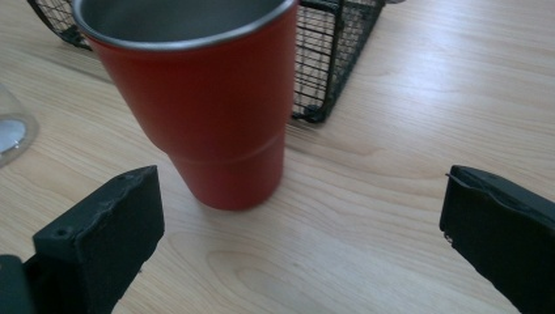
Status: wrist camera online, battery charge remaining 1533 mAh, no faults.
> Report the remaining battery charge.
1533 mAh
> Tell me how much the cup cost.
I can't tell its price from the photo.
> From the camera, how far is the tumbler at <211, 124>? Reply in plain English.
The camera is 11.5 cm from the tumbler at <211, 124>.
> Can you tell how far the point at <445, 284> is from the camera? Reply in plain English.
16.5 cm, roughly.
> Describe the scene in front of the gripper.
A red cup with a silver rim stands on a light wood-grain surface, with a black wire mesh basket behind it. Part of a clear, rounded object is visible at the left edge. Two dark gripper fingers reach in from the lower left and right.
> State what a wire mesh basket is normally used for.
It is used for holding and organizing loose items.
